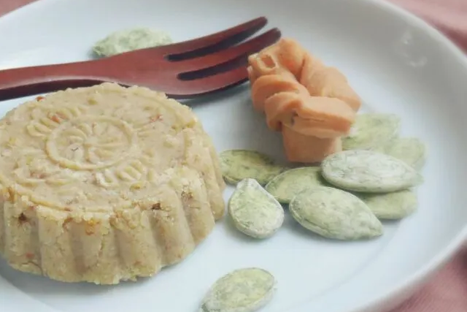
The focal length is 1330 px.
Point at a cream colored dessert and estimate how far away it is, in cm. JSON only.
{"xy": [95, 184], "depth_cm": 26.0}
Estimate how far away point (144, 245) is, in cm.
25.6
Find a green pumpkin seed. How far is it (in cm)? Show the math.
Position in the image: (368, 172)
Endpoints: (321, 166), (420, 177)
Size in pixels = √((420 − 321)² + (177 − 166)²) = 100 px
Physical size ≈ 2.0 cm
Distance from the camera = focal length × physical size ÷ size in pixels = 1330 × 2.0 ÷ 100 = 26.6 cm
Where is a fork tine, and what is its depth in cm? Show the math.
Position in the image: (224, 56)
Endpoints: (168, 69), (281, 34)
Size in pixels = √((281 − 168)² + (69 − 34)²) = 118 px
Physical size ≈ 2.7 cm
Distance from the camera = focal length × physical size ÷ size in pixels = 1330 × 2.7 ÷ 118 = 30.4 cm
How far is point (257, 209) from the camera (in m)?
0.266
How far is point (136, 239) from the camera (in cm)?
25.5
